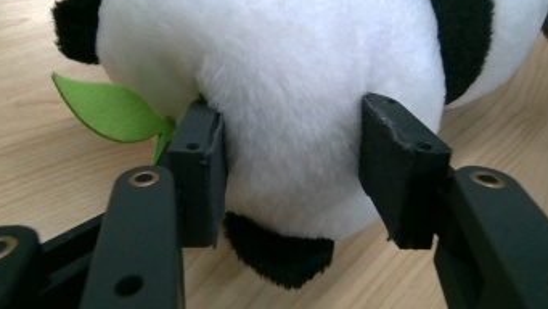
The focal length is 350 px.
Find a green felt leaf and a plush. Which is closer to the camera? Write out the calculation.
Green felt leaf: at (108, 108), depth ≈ 11.1 cm
Plush: at (278, 18), depth ≈ 8.6 cm
Depths: 8.6 < 11.1
Closer: plush
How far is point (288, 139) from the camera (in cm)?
8.8
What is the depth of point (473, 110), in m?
0.260
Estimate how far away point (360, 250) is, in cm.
16.7
